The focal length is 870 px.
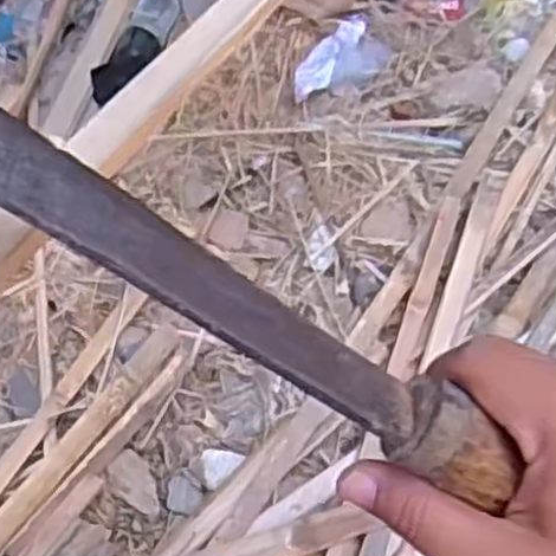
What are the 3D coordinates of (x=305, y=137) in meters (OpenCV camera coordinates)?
(0.025, -0.146, 1.003)

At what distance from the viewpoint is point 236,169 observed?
0.96m

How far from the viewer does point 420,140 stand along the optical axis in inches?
39.76

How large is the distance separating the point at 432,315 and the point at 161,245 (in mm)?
605

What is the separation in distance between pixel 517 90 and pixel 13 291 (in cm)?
58.7

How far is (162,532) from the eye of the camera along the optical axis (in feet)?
2.45

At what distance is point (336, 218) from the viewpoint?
3.073 ft

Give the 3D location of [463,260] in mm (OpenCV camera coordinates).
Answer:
(172, -11, 883)

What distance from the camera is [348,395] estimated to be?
279 mm

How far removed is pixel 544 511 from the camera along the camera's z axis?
0.28 meters

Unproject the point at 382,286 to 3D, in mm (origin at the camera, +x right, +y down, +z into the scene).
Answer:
(98, 12, 884)

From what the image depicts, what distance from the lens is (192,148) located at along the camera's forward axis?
0.97 m

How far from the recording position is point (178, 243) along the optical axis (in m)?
0.28

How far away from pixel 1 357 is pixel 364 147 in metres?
0.45

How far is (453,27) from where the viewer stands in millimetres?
1123
